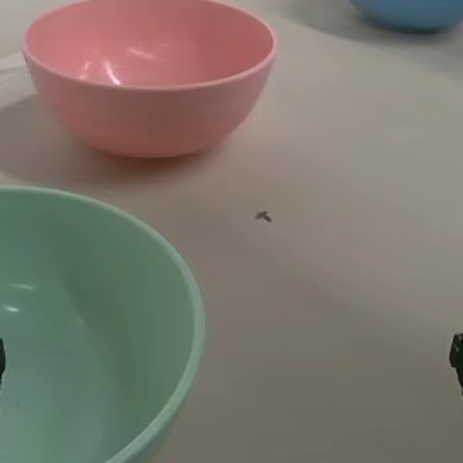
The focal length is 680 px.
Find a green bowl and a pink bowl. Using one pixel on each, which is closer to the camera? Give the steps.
Green bowl: pixel (62, 371), depth ≈ 22.9 cm
Pink bowl: pixel (147, 69), depth ≈ 40.6 cm
Compare the depths: 22.9 < 40.6
Closer: green bowl
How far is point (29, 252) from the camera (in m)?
0.246
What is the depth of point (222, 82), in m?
0.309
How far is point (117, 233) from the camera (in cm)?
23.2
